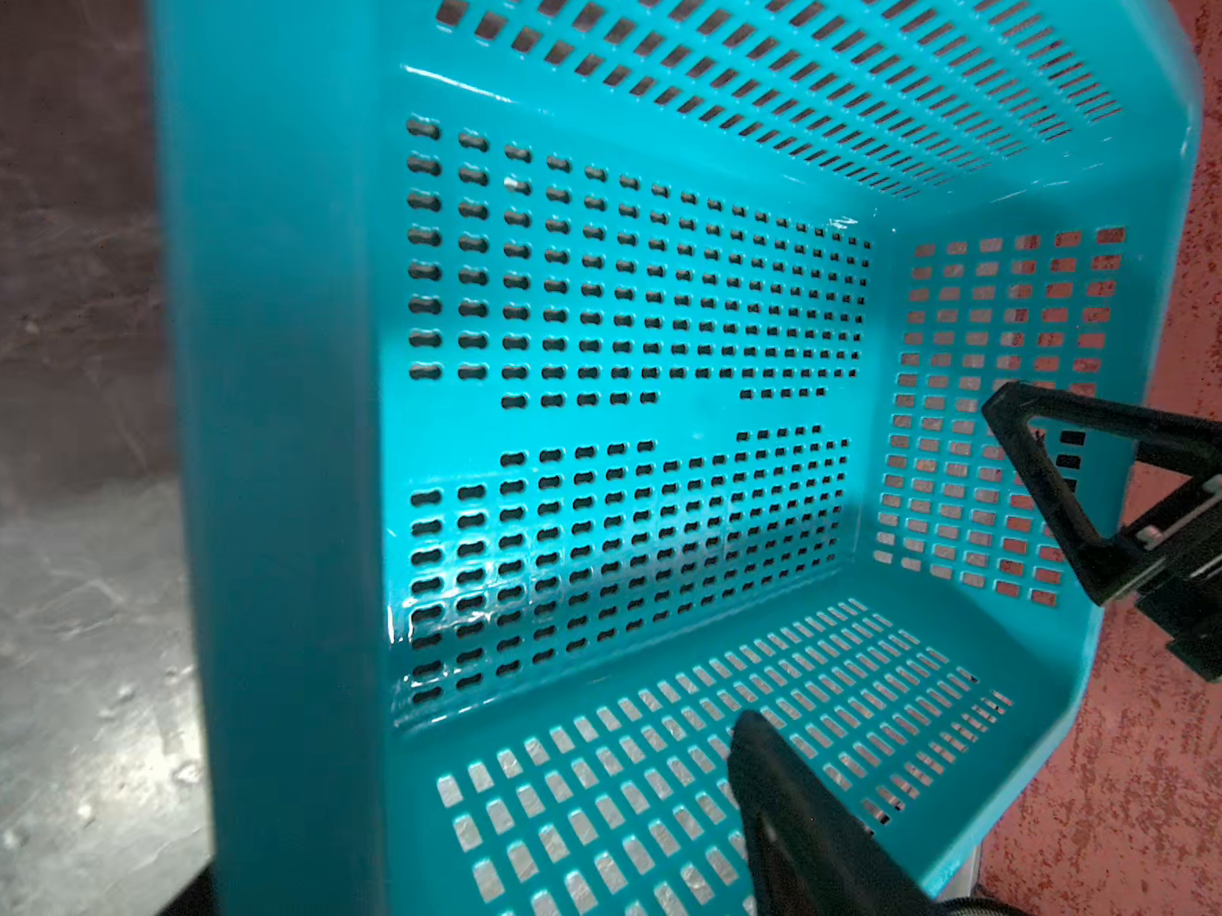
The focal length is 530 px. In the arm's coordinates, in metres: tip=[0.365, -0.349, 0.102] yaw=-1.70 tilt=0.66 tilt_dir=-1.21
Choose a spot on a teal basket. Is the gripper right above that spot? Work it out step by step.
Teal basket: at (625, 261)
Spot straight below the gripper: (404, 585)
Error right in the picture ~ 0.083 m
Error up in the picture ~ 0.092 m
Picture right, in the arm's axes = (cos(yaw), sin(yaw)) = (cos(-1.70), sin(-1.70)) = (-0.129, -0.992)
Picture up, in the arm's axes = (-sin(yaw), cos(yaw)) = (0.992, -0.129)
Move = error right * picture right + error up * picture up = 0.083 * (-0.129, -0.992) + 0.092 * (0.992, -0.129) = (0.081, -0.094) m
Goal = tip + move = (0.365, -0.349) + (0.081, -0.094) = (0.446, -0.443) m
Distance to move = sqrt(0.081**2 + (-0.094)**2) = 0.124 m
Lined up (within 0.02 m)? 0.124 >= 0.02, so no
